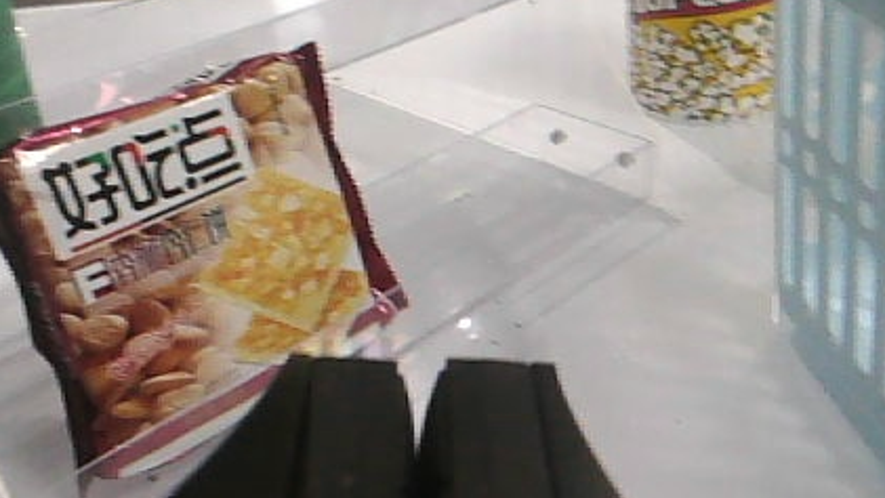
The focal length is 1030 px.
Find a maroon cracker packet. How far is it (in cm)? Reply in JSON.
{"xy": [183, 236], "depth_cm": 36.4}
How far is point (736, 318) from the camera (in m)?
0.443
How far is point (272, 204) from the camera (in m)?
0.388
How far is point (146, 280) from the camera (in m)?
0.355
